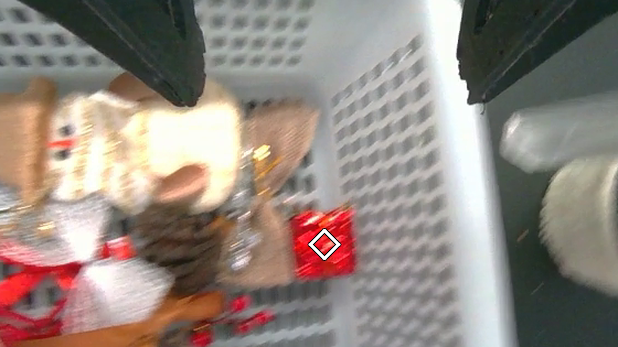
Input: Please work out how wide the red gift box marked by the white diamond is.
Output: approx. 3.5 cm
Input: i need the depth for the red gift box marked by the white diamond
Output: approx. 22.7 cm
